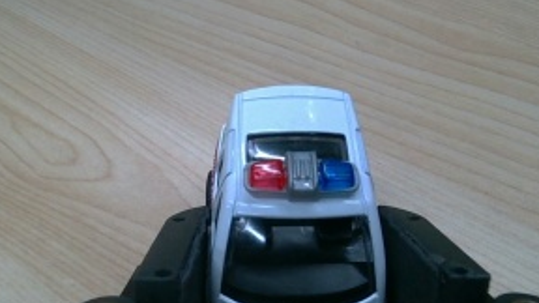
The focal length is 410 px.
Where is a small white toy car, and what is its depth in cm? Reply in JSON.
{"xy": [296, 279], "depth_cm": 7.6}
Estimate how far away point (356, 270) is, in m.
0.078
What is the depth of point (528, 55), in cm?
16.0
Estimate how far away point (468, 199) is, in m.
0.124
